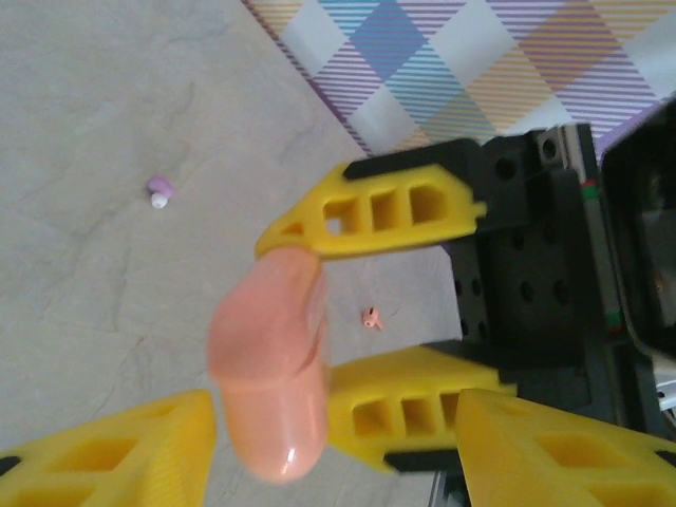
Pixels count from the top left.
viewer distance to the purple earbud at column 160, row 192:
329 mm.
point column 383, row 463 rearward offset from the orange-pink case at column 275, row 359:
35 mm.
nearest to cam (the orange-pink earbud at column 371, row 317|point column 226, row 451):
Point column 226, row 451.
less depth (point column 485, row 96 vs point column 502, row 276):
Point column 502, row 276.
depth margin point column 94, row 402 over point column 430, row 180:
124 mm.
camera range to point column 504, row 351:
120 mm.
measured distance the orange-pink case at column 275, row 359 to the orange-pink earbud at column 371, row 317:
373 mm.
